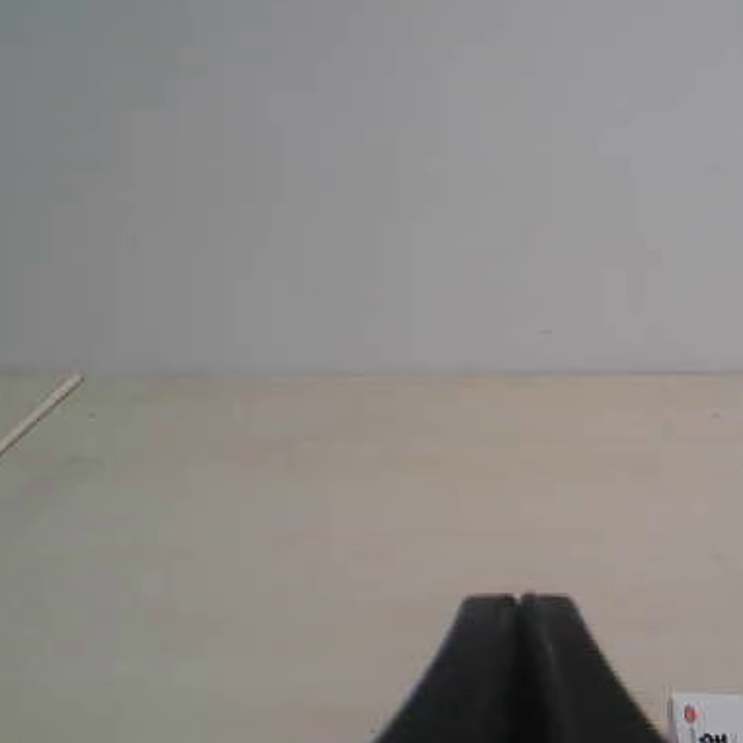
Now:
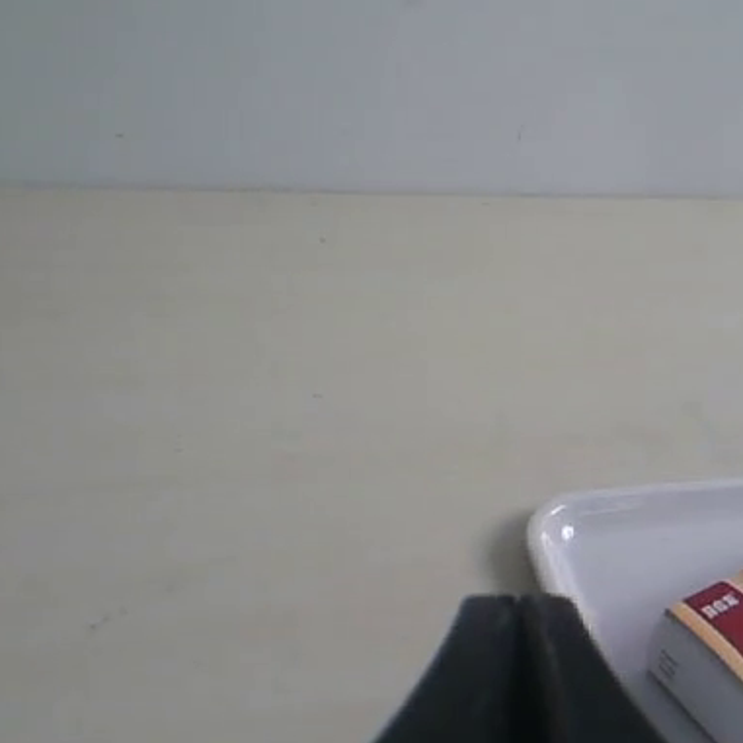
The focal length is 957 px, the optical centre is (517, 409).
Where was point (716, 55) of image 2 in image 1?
out of view
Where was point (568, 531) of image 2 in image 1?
out of view
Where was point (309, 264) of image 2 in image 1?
[706, 436]
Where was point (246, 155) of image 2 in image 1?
[651, 341]
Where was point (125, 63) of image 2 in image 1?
[559, 272]
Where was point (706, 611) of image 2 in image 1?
out of view
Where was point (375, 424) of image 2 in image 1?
out of view
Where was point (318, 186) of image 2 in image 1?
[712, 366]
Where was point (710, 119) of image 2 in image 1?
out of view
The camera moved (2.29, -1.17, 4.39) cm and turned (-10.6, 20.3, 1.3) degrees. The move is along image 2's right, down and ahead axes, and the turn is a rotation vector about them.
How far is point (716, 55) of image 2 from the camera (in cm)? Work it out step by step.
Match in image 1: out of view, so can't triangulate
Depth: about 63.6 cm
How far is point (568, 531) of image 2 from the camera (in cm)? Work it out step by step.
Match in image 1: out of view, so can't triangulate
Depth: about 40.1 cm
